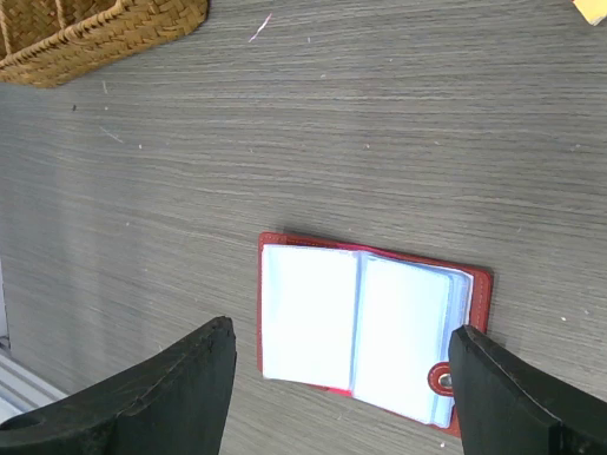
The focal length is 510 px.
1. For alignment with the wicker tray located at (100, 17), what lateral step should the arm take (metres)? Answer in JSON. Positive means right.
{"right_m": -0.161}
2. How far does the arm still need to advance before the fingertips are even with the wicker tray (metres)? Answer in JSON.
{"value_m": 0.255}
